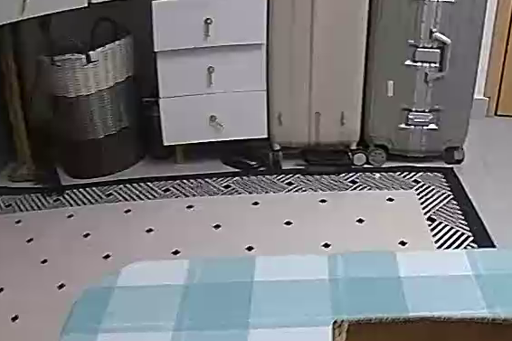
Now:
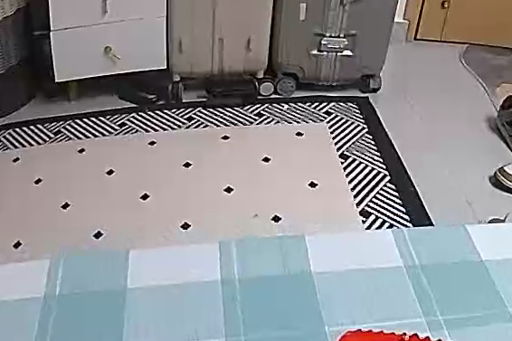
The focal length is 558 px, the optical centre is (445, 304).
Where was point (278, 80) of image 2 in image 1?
[369, 151]
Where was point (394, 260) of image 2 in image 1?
[466, 270]
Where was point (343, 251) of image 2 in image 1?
[426, 263]
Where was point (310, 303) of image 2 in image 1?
[399, 297]
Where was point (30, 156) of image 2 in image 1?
[141, 209]
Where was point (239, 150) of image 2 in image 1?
[335, 212]
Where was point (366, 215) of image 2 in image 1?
hidden
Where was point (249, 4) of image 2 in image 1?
[341, 81]
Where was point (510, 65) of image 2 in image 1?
out of view
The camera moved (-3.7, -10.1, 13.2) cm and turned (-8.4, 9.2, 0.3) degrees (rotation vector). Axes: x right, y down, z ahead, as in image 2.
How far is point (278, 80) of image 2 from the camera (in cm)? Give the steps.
Match in image 1: (369, 151)
Lens distortion: too large to triangulate
Depth by eye: about 182.2 cm
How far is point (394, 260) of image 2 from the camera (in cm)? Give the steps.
Match in image 1: (466, 270)
Lens distortion: small
Corrected for the turn = (466, 270) rotated by (8.4, -9.2, -0.3) degrees = (375, 186)
Shift in y = 186 - 260 = -74 px
Pixels from centre = 186 - 304 = -118 px
Depth = (focal length * move down - pixels from centre * move ahead) / shift = (558 * (-10.1) - (-118) * 13.2) / (-74) = (-5635.8 - (-1557.6)) / (-74) = -4078.2 / (-74) = 55.1 cm
